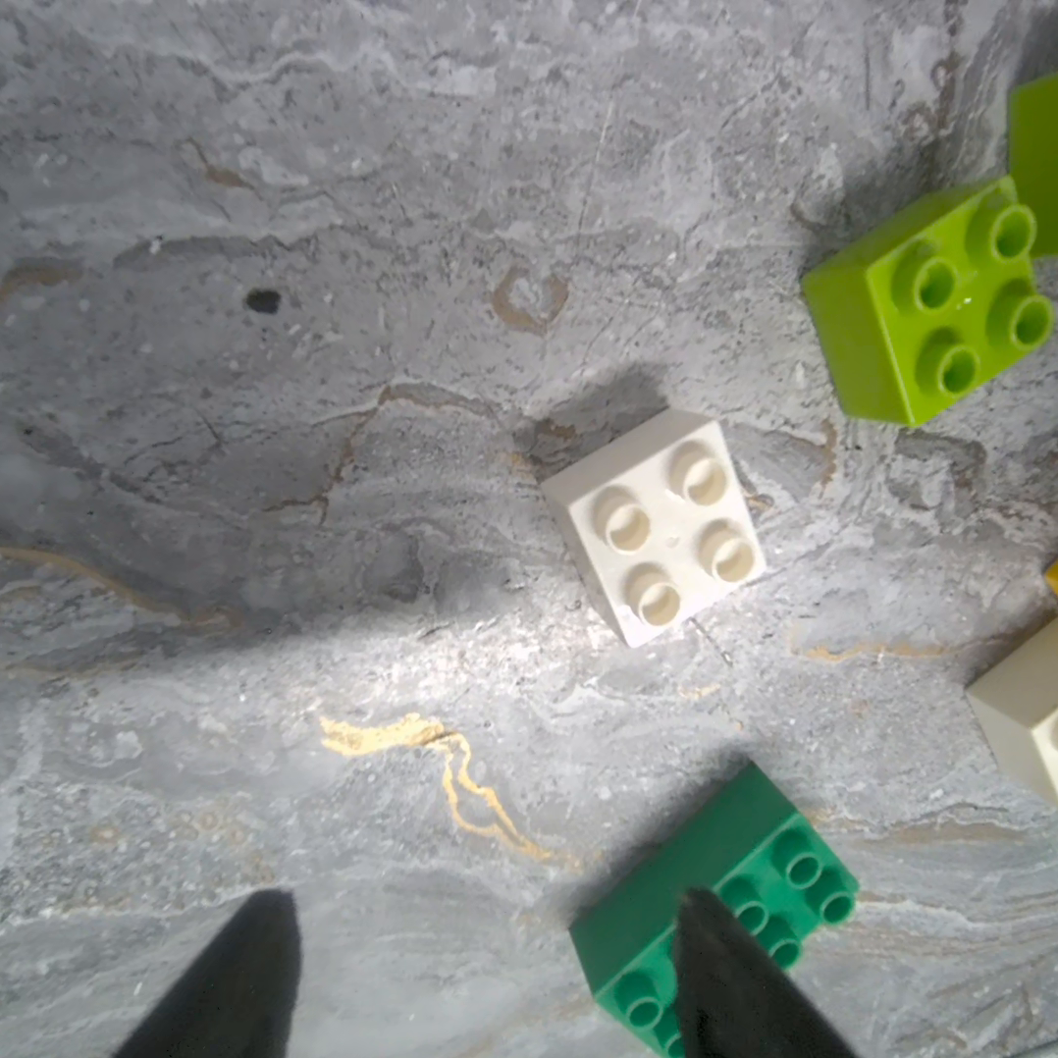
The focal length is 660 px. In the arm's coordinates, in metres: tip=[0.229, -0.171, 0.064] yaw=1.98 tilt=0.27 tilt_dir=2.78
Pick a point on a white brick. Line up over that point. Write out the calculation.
White brick: pixel (655, 527)
Spot straight below the gripper: (439, 731)
Gap right in the picture ≈ 0.039 m
Gap up in the picture ≈ 0.047 m
Picture right, in the arm's axes = (cos(yaw), sin(yaw)) = (cos(1.98), sin(1.98)) = (-0.398, 0.917)
Picture up, in the arm's axes = (-sin(yaw), cos(yaw)) = (-0.917, -0.398)
Move = gap right × picture right + gap up × picture up = 0.039 × (-0.398, 0.917) + 0.047 × (-0.917, -0.398) = (-0.059, 0.017) m
New position = tip + move = (0.229, -0.171) + (-0.059, 0.017) = (0.170, -0.154) m
Length of the move = √((-0.059)² + 0.017²) = 0.061 m
Lined up already (within 0.02 m)? 0.061 ≥ 0.02, so no
